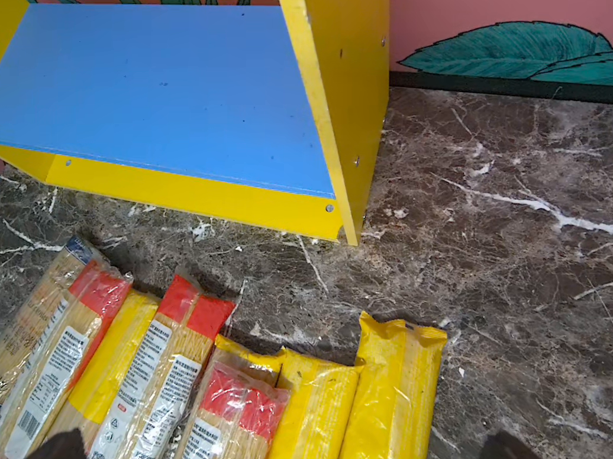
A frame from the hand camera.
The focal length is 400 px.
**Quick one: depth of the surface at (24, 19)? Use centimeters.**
52.5 centimeters

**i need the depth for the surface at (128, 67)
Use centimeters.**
45.9 centimeters

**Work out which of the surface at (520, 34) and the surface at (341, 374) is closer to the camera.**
The surface at (341, 374)

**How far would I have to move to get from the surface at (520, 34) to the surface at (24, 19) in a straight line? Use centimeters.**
65.2 centimeters

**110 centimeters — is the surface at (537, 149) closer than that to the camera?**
Yes

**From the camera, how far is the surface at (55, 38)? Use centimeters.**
50.0 centimeters

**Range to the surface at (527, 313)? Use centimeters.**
44.1 centimeters

